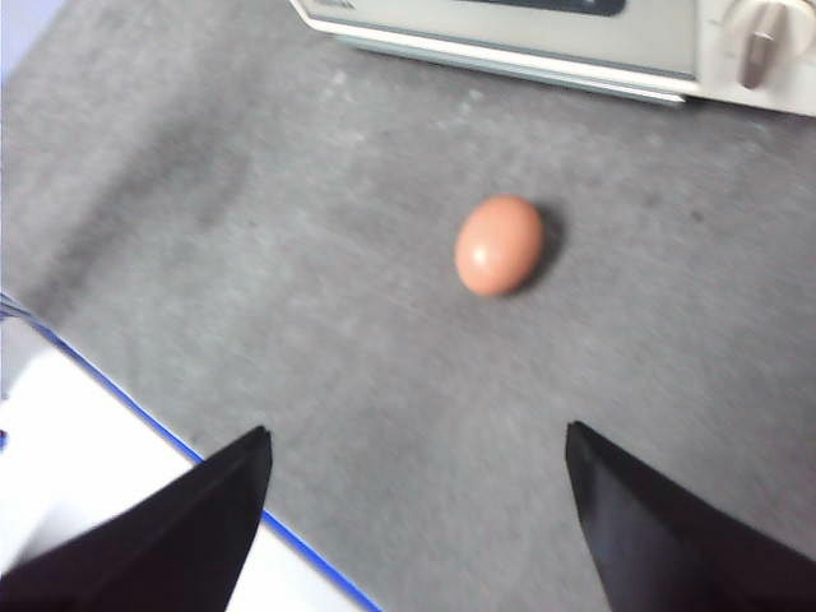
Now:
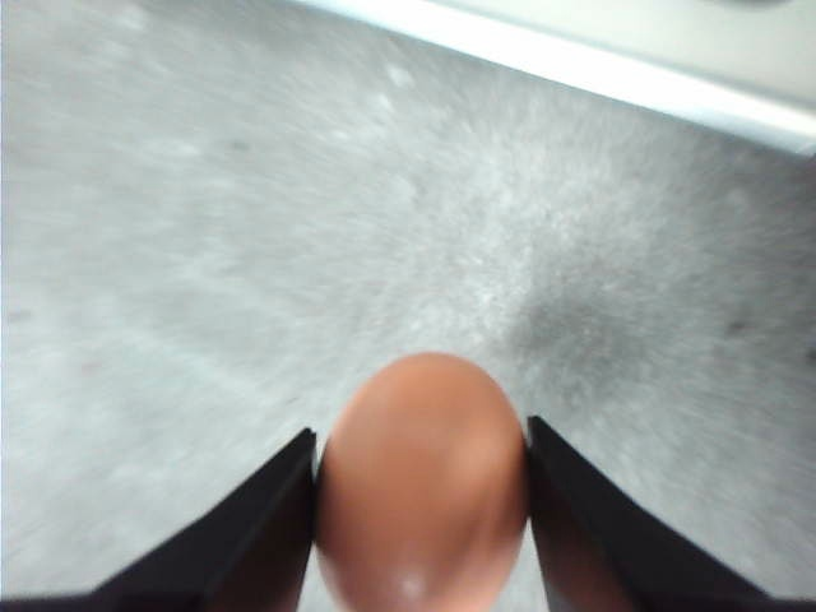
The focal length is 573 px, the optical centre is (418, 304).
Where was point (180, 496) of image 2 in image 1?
[325, 311]
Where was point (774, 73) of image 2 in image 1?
[639, 53]
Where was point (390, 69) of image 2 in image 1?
[471, 91]
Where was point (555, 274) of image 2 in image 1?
[549, 183]
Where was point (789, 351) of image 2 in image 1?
[676, 212]
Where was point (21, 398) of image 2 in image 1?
[246, 265]
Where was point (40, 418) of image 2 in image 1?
[254, 275]
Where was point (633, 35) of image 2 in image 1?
[577, 45]
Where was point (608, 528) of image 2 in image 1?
on the gripper
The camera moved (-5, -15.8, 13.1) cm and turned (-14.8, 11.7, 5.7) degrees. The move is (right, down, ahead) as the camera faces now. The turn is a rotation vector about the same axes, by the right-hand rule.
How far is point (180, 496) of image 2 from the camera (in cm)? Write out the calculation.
In image 1: (325, 311)
Lens distortion: small
Corrected for the turn = (325, 311) rotated by (14.8, -11.7, -5.7) degrees = (187, 172)
Parallax in y = 172 - 496 = -324 px
Pixels from centre = 172 - 304 = -132 px
Depth = (focal length * move down - pixels from centre * move ahead) / parallax = (573 * (-15.8) - (-132) * 13.1) / (-324) = (-9053.4 - (-1729.2)) / (-324) = -7324.2 / (-324) = 22.6 cm
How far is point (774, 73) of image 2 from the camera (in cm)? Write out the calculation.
In image 1: (639, 53)
Lens distortion: small
Corrected for the turn = (639, 53) rotated by (14.8, -11.7, -5.7) degrees = (501, -148)
Parallax in x = 501 - 774 = -273 px
Pixels from centre = 501 - 418 = 83 px
Depth = (focal length * move right - pixels from centre * move ahead) / parallax = (573 * (-5) - 83 * 13.1) / (-273) = (-2865 - 1087.3) / (-273) = -3952.3 / (-273) = 14.5 cm
